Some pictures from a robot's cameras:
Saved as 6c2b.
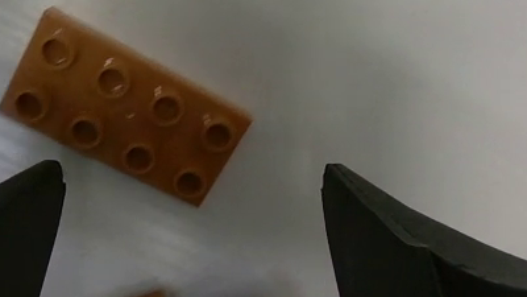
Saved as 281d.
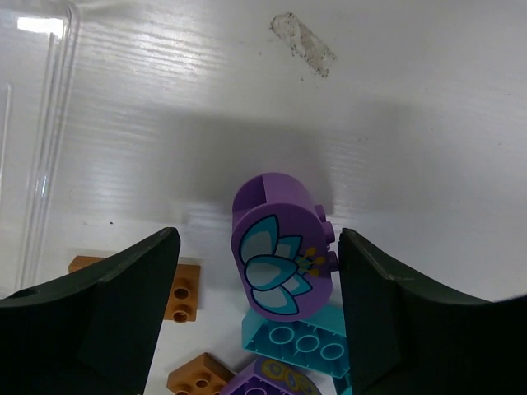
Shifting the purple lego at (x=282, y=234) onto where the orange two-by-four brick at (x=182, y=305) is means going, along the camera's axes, 5 centimetres to the left, 4 centimetres down and 4 centimetres forward.
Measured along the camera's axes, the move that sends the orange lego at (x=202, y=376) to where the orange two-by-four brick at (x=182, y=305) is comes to 1 centimetre to the left, 5 centimetres up and 2 centimetres back.
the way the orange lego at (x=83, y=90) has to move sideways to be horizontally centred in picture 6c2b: right.
